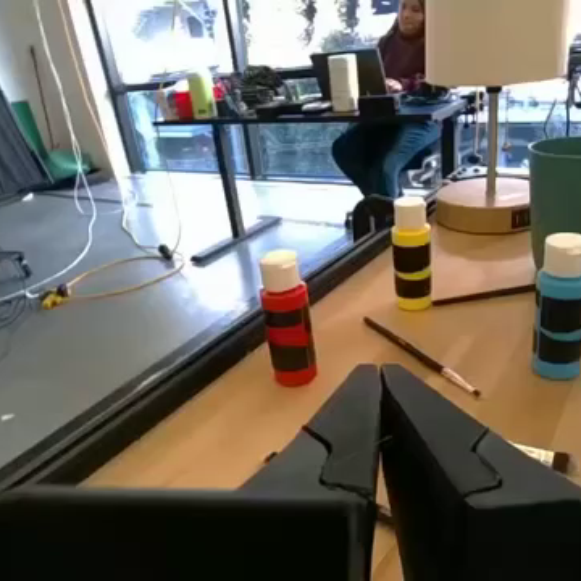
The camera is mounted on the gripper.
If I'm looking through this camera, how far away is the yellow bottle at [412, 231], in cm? It's roughly 44.6 cm from the lens.
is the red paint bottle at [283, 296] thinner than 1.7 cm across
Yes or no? no
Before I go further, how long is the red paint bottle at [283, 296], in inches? I'd put the red paint bottle at [283, 296] at 4.1 in.
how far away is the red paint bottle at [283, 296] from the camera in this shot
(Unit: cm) About 36.1 cm.
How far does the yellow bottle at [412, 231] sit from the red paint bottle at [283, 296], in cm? 14.4 cm or so.
